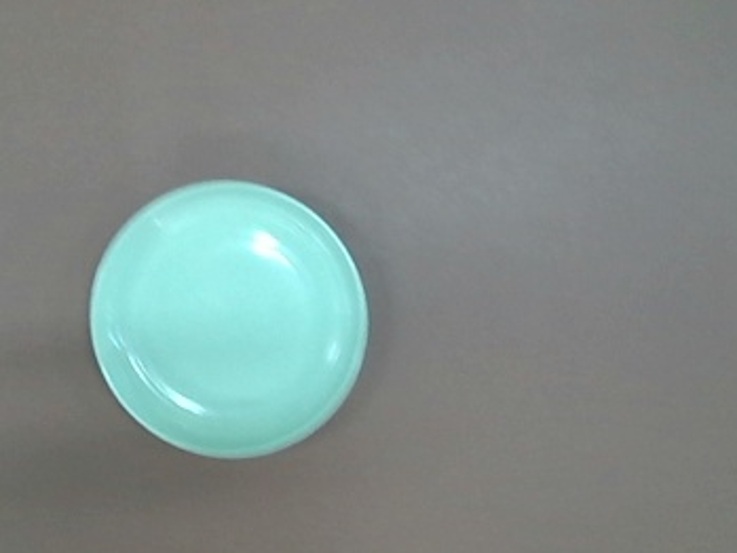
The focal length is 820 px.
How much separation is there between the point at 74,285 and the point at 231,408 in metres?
0.149

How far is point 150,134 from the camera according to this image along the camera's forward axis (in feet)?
1.954

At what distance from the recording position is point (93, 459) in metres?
0.604

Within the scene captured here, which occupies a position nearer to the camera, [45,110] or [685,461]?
[45,110]

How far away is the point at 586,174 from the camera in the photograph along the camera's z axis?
24.21 inches

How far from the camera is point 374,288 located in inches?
24.03

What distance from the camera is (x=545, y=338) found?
61.9 centimetres

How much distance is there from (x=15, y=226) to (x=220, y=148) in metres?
0.164

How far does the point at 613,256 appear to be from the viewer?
619 millimetres

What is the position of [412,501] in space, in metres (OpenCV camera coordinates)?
(0.033, 0.171, 0.619)

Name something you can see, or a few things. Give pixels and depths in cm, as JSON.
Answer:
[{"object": "green plate", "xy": [229, 323], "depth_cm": 60.0}]

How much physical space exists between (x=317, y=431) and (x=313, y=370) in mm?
49

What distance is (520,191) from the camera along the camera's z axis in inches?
24.13

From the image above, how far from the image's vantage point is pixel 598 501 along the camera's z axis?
0.627 m

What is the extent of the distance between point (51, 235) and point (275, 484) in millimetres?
252

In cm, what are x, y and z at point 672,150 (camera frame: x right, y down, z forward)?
(22.1, -9.1, 61.8)
